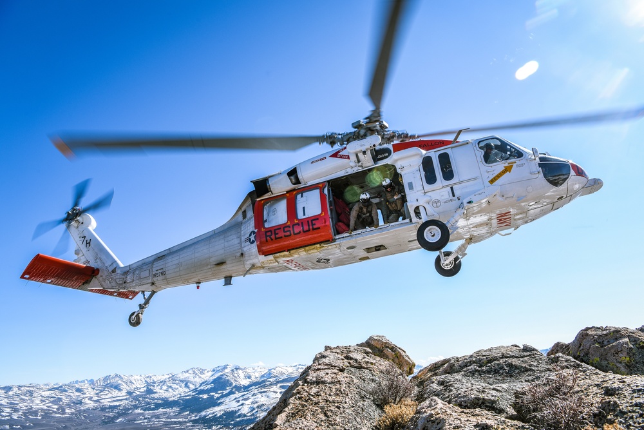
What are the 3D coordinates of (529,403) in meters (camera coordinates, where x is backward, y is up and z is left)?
(-4.51, -2.20, -2.43)

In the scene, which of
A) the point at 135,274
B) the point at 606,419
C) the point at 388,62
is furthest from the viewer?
the point at 135,274

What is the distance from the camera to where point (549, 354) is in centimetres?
771

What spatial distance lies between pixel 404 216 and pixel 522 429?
29.6 ft

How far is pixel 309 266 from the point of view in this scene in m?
14.0

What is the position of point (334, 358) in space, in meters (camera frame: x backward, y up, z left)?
(-7.07, -2.62, -0.23)

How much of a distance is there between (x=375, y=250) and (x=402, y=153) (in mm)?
3283

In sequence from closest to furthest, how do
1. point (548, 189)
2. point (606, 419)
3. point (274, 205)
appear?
point (606, 419), point (548, 189), point (274, 205)

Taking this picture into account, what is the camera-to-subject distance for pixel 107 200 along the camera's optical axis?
1973cm

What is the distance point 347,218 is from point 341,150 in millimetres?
2328

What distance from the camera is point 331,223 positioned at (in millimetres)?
12391

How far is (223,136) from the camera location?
358 inches

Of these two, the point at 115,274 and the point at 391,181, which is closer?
the point at 391,181

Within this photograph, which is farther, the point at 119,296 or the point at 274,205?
the point at 119,296

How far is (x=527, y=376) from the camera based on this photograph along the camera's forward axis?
5.60 metres

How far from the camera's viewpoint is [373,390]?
620 centimetres

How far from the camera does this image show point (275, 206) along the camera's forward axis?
43.9 ft

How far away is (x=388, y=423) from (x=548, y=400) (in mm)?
2087

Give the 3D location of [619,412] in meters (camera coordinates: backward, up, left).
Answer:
(-3.74, -1.92, -2.89)

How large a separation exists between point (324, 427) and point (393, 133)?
9191mm

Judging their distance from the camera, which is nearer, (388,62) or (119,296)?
(388,62)

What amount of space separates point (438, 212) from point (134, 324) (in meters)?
13.0

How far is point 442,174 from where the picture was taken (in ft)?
38.5
